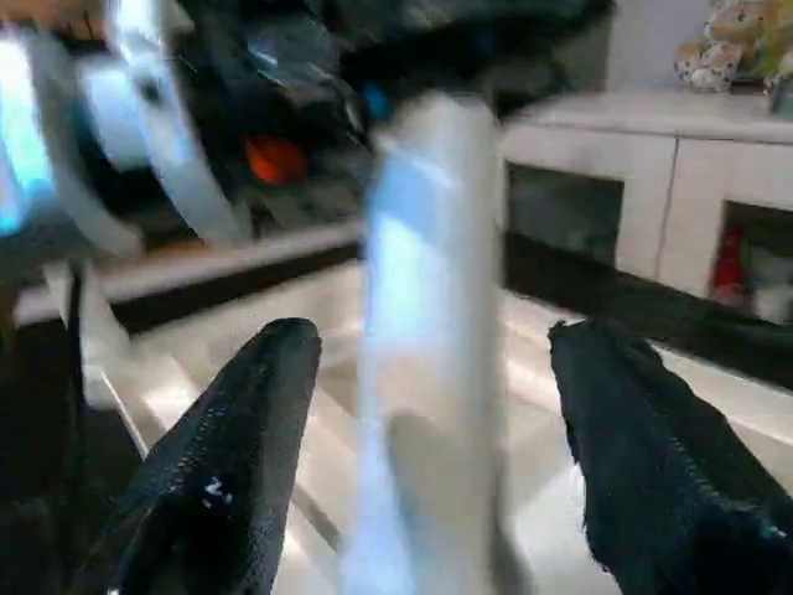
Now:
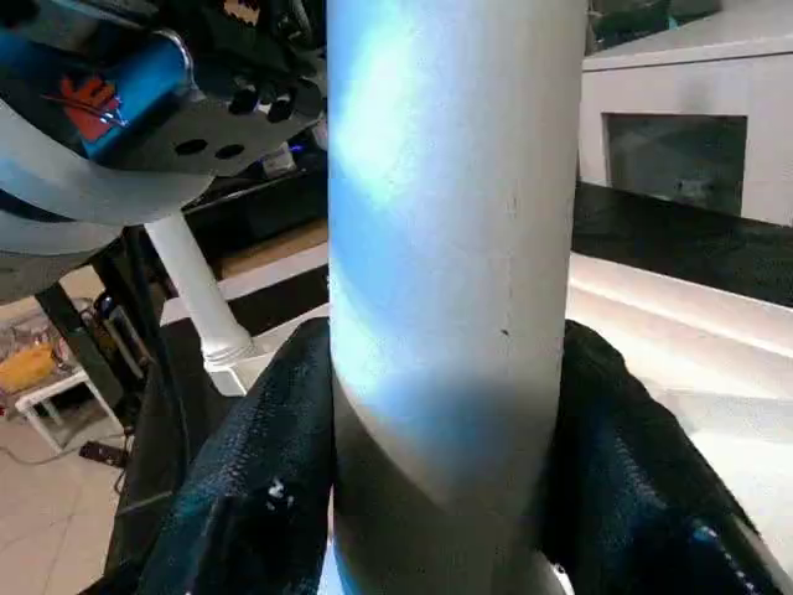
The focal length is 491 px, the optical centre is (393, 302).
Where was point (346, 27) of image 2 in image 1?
moved
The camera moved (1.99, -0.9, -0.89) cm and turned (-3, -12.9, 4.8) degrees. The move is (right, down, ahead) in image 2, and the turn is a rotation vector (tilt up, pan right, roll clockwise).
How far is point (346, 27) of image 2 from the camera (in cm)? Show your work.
Match in image 1: it moved, so can't triangulate
Depth ≈ 6.9 cm
